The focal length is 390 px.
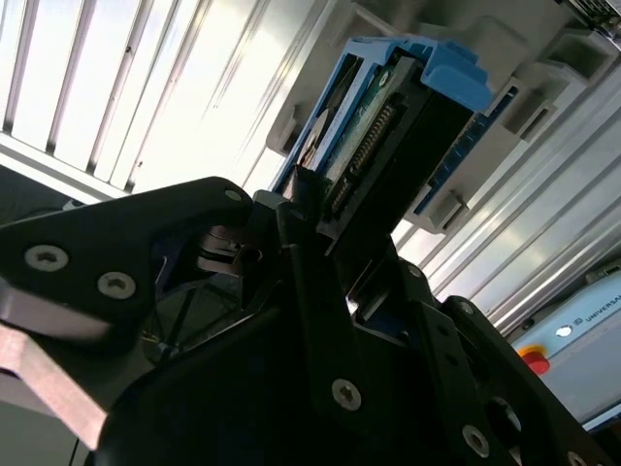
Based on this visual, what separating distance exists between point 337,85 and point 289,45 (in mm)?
151

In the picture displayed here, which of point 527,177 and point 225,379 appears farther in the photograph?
point 527,177

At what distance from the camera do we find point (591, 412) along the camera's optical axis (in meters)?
0.525

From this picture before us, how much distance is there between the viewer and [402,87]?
10.3 centimetres

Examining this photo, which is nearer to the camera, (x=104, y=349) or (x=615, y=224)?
(x=104, y=349)

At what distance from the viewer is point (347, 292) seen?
12.6 centimetres

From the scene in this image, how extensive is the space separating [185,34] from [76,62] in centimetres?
10.4

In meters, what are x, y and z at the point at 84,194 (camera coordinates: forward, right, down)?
(0.400, -0.234, -0.038)

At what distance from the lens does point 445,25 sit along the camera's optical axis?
0.310 m

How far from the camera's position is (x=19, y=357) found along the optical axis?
0.213 feet

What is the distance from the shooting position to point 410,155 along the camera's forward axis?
0.103 meters

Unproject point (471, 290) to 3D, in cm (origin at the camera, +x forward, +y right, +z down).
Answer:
(46.1, 19.5, 7.2)

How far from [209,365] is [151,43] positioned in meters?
0.339

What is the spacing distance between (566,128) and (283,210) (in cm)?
35.9

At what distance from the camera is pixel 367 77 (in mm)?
144

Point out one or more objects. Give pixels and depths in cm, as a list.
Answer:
- disk [374, 136]: 10.9 cm

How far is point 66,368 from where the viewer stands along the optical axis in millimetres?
61

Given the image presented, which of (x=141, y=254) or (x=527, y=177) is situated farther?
(x=527, y=177)
